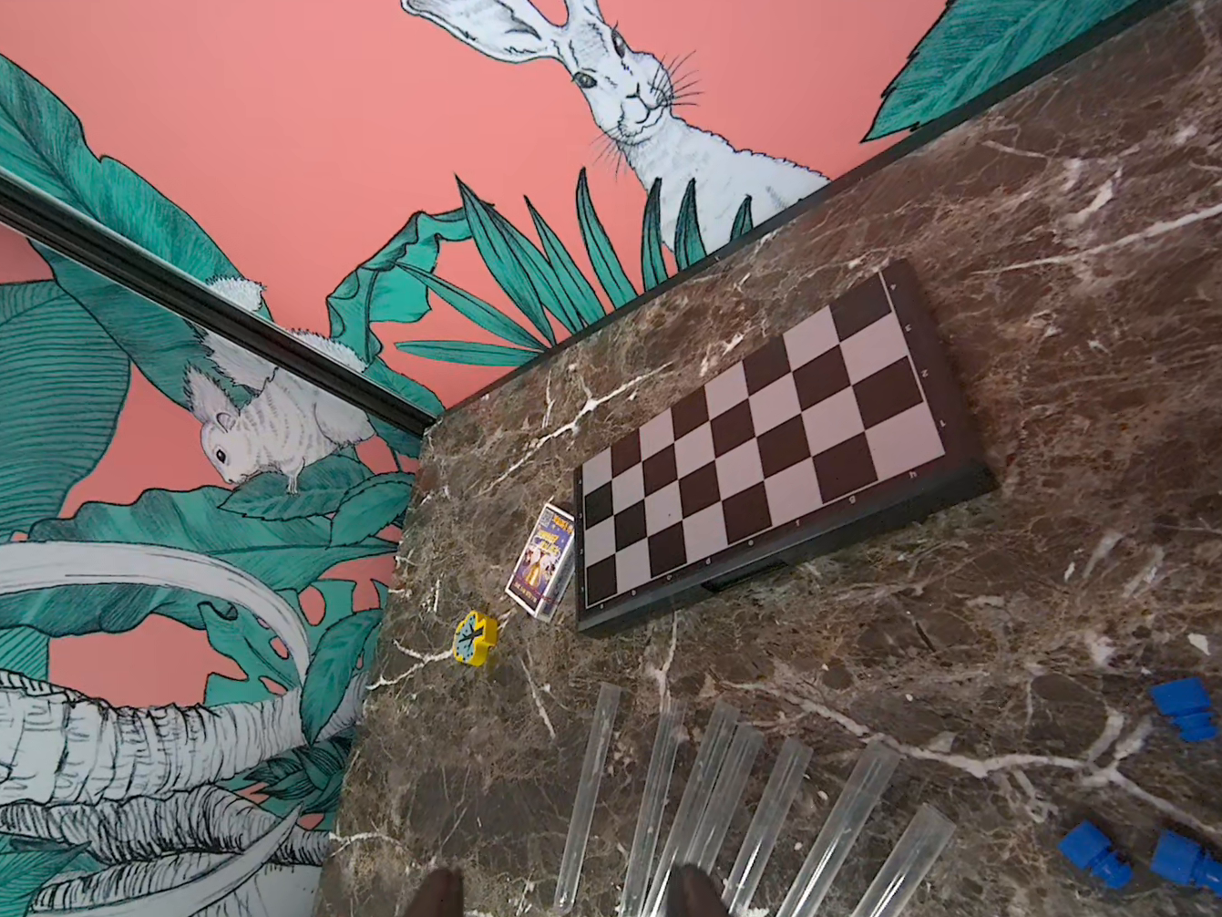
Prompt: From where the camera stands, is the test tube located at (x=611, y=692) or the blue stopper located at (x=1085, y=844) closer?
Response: The blue stopper is closest.

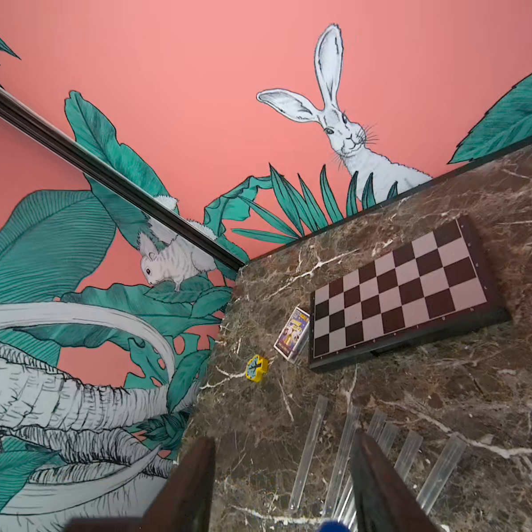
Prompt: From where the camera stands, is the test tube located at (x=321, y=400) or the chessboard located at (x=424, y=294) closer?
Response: The chessboard is closest.

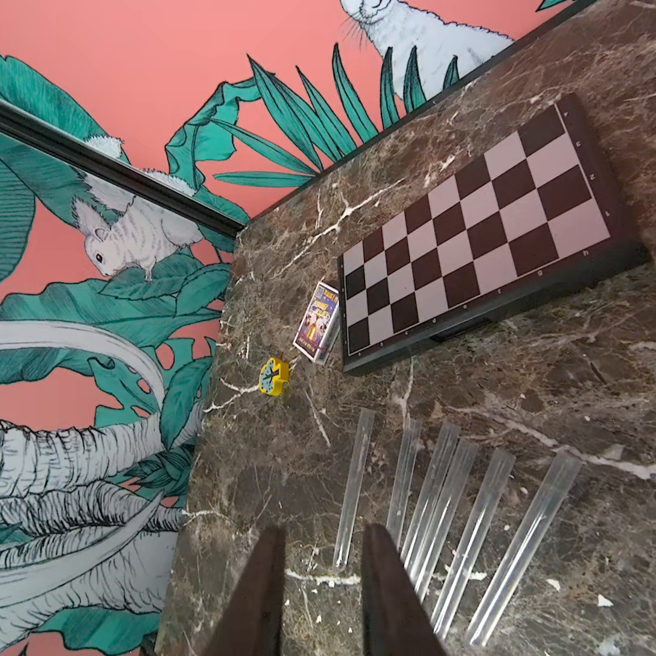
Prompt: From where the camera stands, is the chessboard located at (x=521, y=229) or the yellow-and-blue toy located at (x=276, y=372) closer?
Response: The chessboard is closest.

